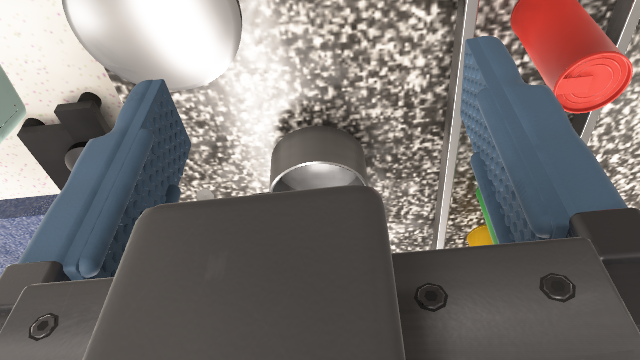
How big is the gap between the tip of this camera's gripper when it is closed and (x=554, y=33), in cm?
28.6

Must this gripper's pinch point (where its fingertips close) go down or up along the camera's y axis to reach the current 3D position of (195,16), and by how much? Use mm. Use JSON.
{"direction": "up", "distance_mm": 112}

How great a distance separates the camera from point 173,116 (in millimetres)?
154

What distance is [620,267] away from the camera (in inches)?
3.10

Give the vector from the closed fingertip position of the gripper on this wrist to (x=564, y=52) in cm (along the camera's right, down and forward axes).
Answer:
(18.1, -6.6, 18.9)

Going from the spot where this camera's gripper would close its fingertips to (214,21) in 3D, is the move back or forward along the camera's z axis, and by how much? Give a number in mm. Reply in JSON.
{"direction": "forward", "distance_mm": 249}

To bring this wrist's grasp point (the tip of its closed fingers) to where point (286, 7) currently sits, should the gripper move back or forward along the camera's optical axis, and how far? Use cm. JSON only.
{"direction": "forward", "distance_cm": 25.4}

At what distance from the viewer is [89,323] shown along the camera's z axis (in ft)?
0.24

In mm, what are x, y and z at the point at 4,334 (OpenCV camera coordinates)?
(-50, 25, 75)

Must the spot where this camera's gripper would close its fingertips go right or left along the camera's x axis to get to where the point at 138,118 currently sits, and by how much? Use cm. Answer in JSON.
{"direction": "left", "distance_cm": 5.1}

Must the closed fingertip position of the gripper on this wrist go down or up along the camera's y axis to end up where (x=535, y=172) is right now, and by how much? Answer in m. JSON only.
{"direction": "down", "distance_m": 0.026}

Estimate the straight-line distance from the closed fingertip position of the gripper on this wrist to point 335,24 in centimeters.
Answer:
29.0

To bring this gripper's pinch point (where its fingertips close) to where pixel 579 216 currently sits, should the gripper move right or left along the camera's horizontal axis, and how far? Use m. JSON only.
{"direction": "right", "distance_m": 0.049}

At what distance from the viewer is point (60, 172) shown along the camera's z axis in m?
1.76

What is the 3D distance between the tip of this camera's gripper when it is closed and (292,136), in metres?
0.35

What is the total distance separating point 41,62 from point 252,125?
1.31 m

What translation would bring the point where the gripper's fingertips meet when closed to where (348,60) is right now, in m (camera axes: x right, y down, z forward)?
(0.029, -0.087, 0.294)

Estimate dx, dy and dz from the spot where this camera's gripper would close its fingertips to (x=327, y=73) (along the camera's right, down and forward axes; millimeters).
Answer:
(9, -77, 305)

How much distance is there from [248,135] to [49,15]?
1.20 meters

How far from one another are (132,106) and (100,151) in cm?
2.1
